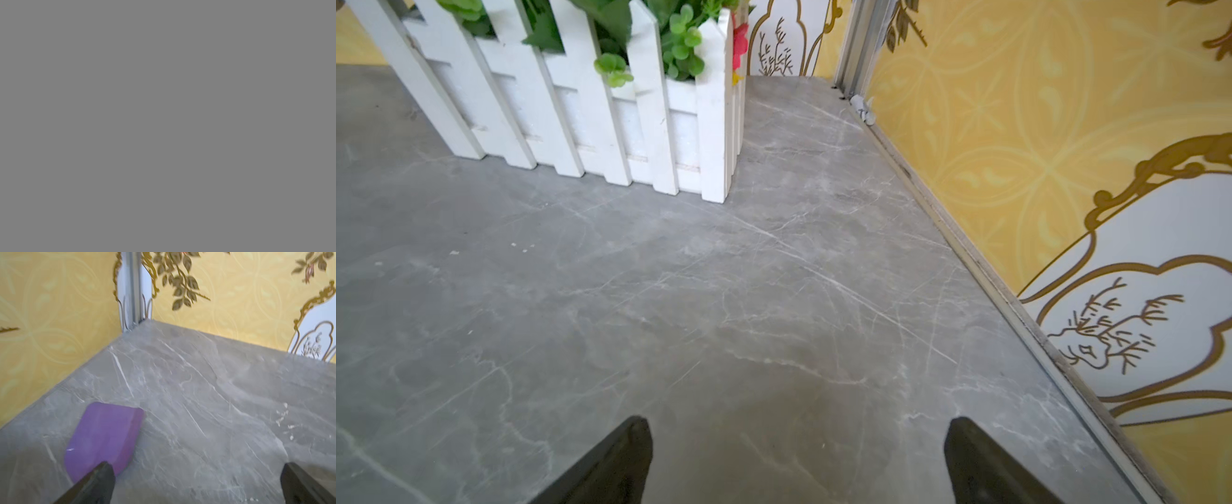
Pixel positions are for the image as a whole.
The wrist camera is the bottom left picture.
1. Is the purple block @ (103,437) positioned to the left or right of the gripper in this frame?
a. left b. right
a
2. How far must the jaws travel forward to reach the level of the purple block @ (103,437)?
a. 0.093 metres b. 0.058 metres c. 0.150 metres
a
